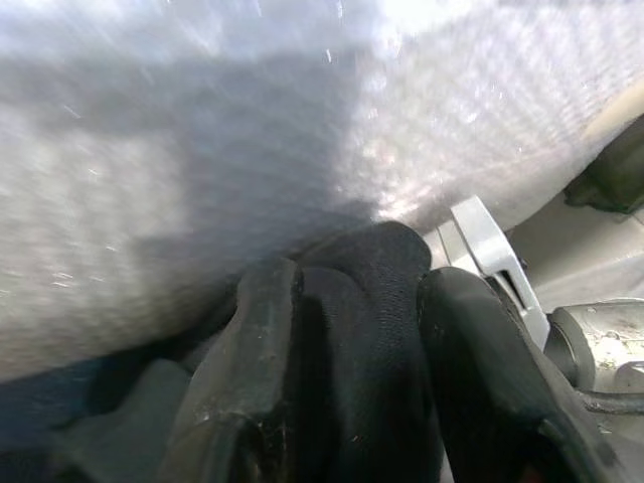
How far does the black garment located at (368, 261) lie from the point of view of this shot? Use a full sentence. The distance between the lens and the black garment located at (368, 261) is 143 mm.
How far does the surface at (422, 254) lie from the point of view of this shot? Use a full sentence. The distance between the lens and the surface at (422, 254) is 154 mm.
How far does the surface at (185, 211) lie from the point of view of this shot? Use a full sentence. The distance between the lens and the surface at (185, 211) is 110 mm.
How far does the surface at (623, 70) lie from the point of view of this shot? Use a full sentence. The distance between the lens and the surface at (623, 70) is 159 mm.
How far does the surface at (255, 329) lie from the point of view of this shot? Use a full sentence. The distance between the lens and the surface at (255, 329) is 67 mm.
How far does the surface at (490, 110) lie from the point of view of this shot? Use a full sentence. The distance between the lens and the surface at (490, 110) is 137 mm.
